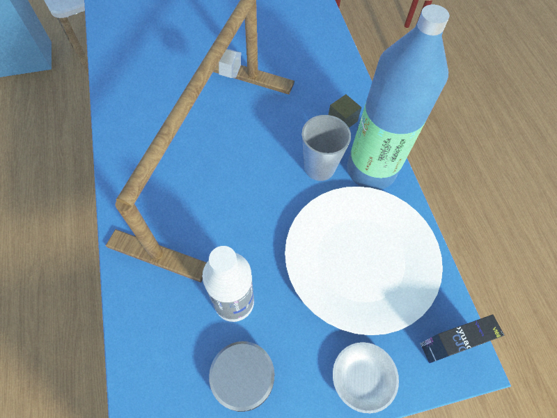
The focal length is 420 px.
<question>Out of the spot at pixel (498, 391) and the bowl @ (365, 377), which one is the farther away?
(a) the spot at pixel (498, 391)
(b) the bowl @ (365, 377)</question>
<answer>(a)</answer>
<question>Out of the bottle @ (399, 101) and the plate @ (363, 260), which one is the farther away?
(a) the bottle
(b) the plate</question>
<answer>(b)</answer>
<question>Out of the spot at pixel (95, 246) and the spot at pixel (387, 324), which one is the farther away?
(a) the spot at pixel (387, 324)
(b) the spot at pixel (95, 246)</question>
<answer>(b)</answer>
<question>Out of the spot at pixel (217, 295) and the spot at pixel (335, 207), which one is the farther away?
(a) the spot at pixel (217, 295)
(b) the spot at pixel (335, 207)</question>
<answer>(b)</answer>
